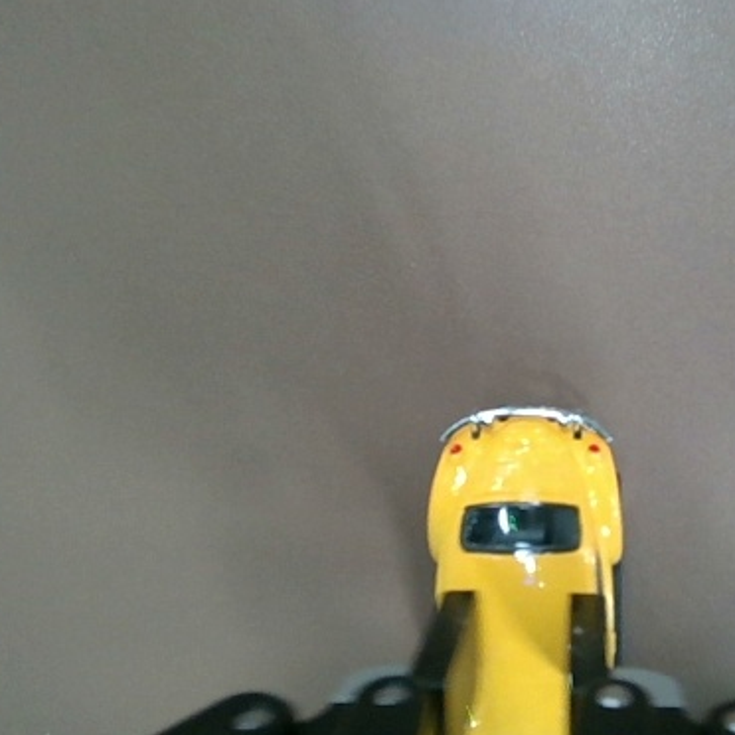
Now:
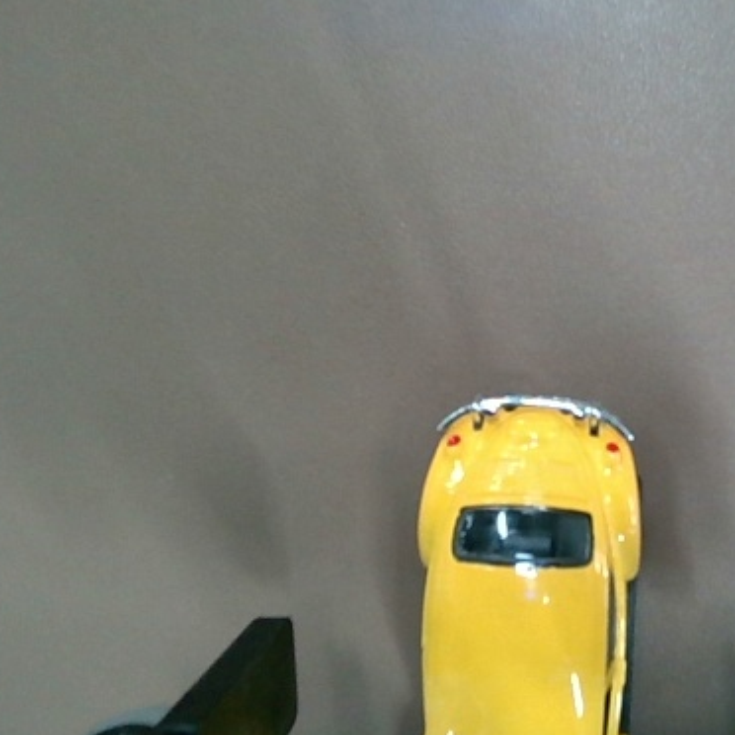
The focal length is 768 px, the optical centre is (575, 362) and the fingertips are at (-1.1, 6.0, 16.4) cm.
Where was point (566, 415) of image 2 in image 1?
[552, 423]
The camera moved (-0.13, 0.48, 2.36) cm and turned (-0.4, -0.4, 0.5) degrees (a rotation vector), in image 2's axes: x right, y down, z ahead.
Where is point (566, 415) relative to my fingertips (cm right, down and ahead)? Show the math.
Match in image 1: (552, 423)
Lens distortion: small
Corrected for the turn = (552, 423) rotated by (0.4, 0.4, -0.5) degrees = (558, 418)
Shift in x = 558 - 566 = -8 px, too small to triangulate
Depth ≈ 14.6 cm
Right of the camera = (x - centre x) × depth / focal length = (566 - 575) × 14.6 / 768 = -0.2 cm
Down from the camera = (y - centre y) × depth / focal length = (415 - 362) × 14.6 / 768 = 1.0 cm
Offset = (right, down, depth) - fingertips = (-0.2, 1.0, 14.6) - (-1.1, 6.0, 16.4) = (0.9, -5.0, -1.8) cm
Is that point where the fingertips would close? no
